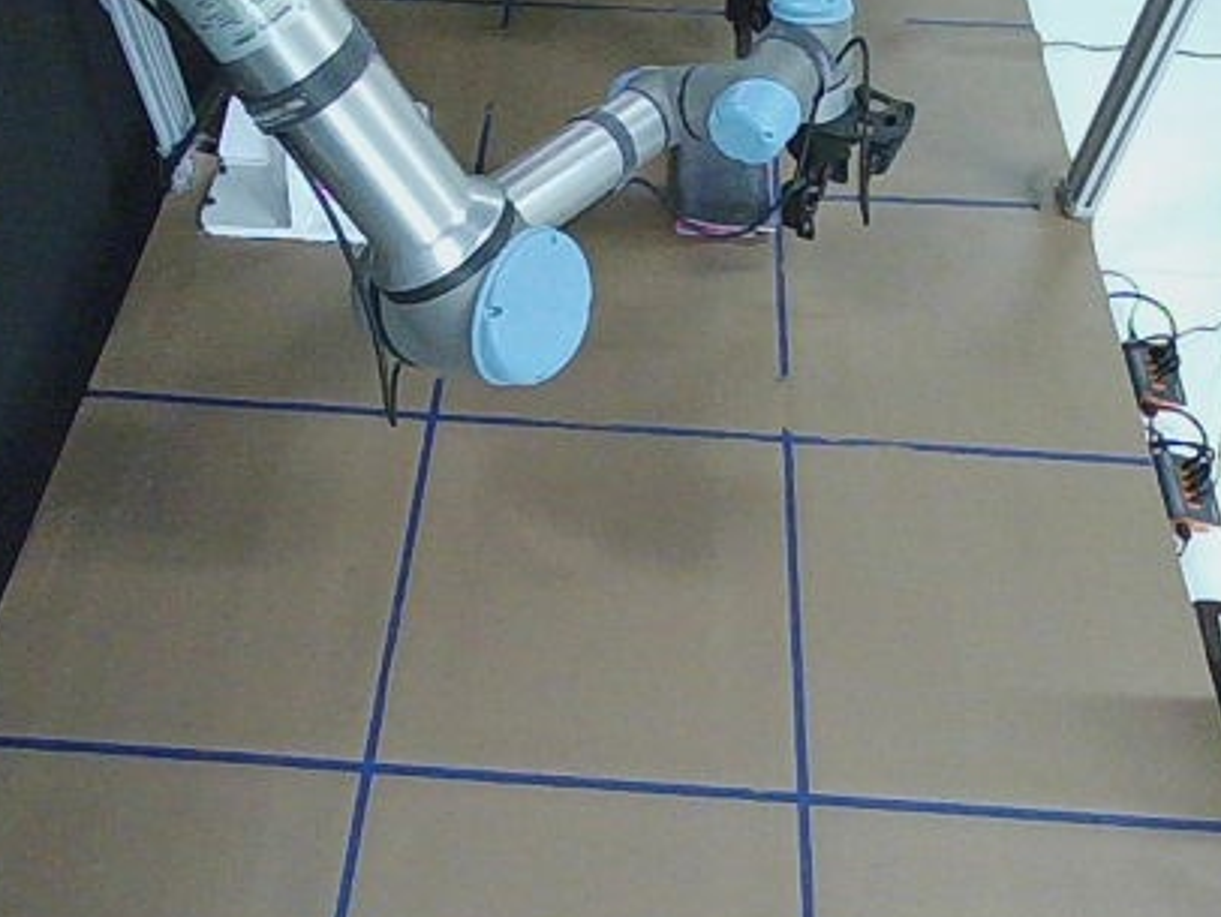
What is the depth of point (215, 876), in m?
0.969
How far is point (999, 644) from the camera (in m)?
1.098
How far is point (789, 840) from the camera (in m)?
0.986
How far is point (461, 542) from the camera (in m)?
1.164
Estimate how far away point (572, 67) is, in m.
1.625
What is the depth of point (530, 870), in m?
0.971
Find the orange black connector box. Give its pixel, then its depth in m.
(1153, 362), 1.382 m
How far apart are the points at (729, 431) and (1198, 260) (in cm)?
79.6
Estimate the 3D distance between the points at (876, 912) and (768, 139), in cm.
69.0
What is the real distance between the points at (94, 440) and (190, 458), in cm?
11.1
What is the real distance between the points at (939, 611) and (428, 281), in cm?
64.6
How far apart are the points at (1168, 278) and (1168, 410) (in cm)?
26.0
